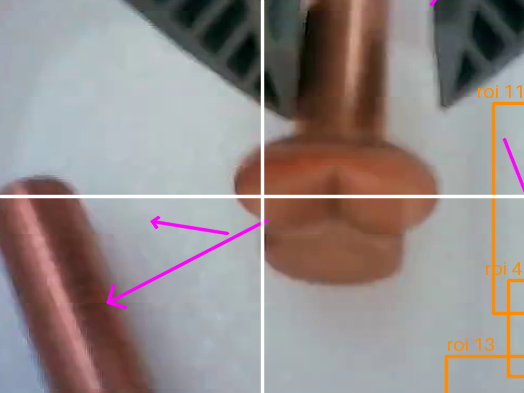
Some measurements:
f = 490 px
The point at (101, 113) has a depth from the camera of 122 mm.
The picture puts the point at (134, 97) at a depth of 120 mm.
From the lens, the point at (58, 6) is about 111 mm away.
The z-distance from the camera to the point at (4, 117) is 122 mm.
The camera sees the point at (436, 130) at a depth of 124 mm.
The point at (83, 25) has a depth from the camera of 113 mm.
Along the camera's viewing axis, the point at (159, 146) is 126 mm out.
